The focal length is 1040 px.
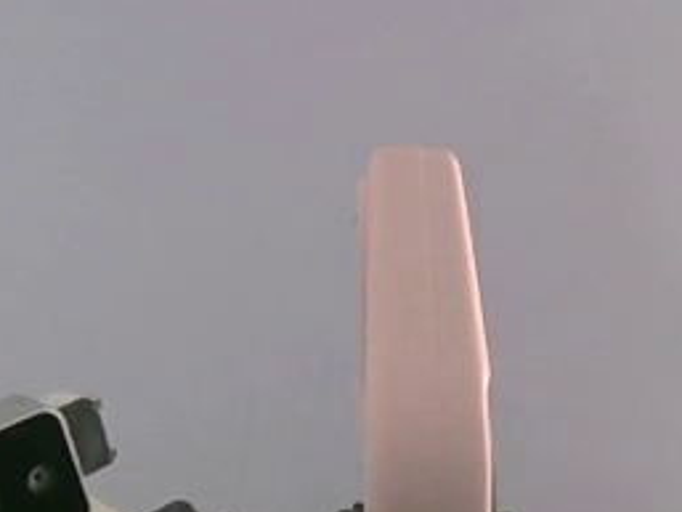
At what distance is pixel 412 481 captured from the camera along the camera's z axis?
9.9cm

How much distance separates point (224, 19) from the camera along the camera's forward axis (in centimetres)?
76.1

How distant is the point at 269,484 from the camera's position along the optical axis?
32.05 inches

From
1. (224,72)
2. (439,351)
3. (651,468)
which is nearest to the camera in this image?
(439,351)

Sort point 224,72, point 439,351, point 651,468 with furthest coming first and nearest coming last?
point 651,468
point 224,72
point 439,351

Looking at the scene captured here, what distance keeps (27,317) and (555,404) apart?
0.414 metres

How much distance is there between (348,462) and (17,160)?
329 mm

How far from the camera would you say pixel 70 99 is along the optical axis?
0.755 metres

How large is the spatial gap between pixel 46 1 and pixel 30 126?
0.083 meters

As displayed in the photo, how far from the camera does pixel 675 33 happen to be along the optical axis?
31.81 inches

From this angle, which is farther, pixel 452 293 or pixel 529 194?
pixel 529 194

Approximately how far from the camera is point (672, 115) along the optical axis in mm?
817

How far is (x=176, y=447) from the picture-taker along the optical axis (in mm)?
800

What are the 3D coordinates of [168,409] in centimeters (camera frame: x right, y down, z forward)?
(-13.0, 11.8, 79.4)

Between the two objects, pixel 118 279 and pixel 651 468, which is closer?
pixel 118 279

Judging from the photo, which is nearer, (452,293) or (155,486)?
(452,293)

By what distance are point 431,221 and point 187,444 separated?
70.2 centimetres

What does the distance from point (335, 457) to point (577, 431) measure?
204 mm

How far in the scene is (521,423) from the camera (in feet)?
2.745

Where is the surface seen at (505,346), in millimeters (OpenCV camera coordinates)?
(133, 73, 825)

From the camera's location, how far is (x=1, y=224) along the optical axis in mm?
760

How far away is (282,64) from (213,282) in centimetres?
16.4

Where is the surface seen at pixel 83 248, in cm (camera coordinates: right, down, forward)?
(-18.2, -0.3, 77.0)
